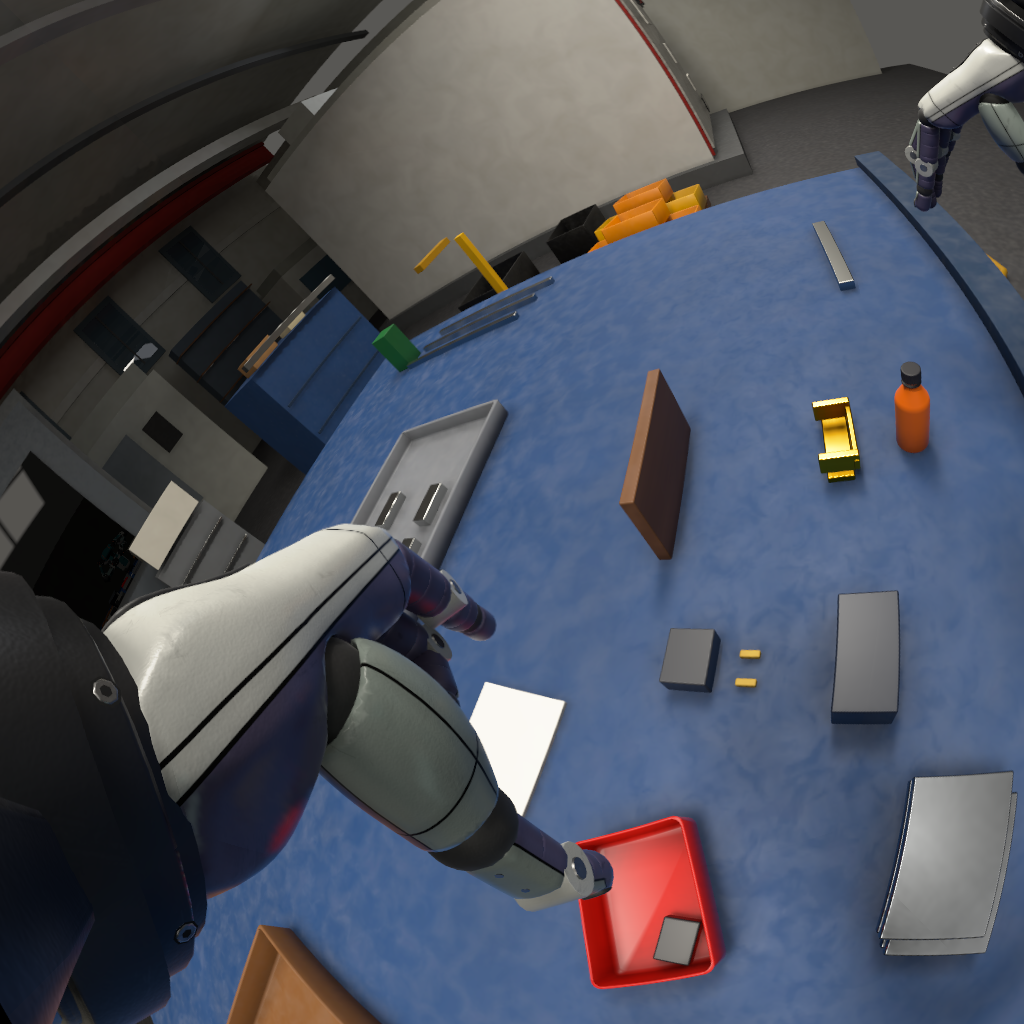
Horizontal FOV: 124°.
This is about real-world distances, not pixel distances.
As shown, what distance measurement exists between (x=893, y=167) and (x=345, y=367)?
350.6cm

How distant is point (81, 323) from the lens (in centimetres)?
568.9

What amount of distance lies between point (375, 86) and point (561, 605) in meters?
5.552

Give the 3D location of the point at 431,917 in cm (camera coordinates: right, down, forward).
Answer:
(-9.7, 48.9, 41.8)

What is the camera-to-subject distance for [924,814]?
20.0 centimetres

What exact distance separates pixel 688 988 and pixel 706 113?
6809 millimetres

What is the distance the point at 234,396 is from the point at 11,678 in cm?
374.5

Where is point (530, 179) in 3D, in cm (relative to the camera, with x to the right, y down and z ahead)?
(19.1, -343.1, 405.7)

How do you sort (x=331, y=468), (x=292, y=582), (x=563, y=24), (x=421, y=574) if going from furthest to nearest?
1. (x=563, y=24)
2. (x=331, y=468)
3. (x=421, y=574)
4. (x=292, y=582)

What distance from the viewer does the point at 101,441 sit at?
15.236 ft

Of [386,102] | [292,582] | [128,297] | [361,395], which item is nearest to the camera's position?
[292,582]

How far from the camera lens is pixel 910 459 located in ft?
1.335

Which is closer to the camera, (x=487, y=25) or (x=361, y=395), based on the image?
(x=361, y=395)

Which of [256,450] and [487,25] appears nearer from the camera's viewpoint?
[487,25]

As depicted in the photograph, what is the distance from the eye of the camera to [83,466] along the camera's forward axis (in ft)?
8.158

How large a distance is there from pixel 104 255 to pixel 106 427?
3.458m

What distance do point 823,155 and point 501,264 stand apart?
10.746 feet

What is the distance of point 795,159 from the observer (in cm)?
289.4

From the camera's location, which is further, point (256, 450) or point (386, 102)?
point (256, 450)

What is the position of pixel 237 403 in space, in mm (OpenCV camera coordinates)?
(-2086, -825, 3123)

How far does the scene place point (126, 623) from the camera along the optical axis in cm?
5.2

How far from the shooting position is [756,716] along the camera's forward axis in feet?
1.249

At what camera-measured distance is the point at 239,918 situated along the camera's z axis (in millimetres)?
554
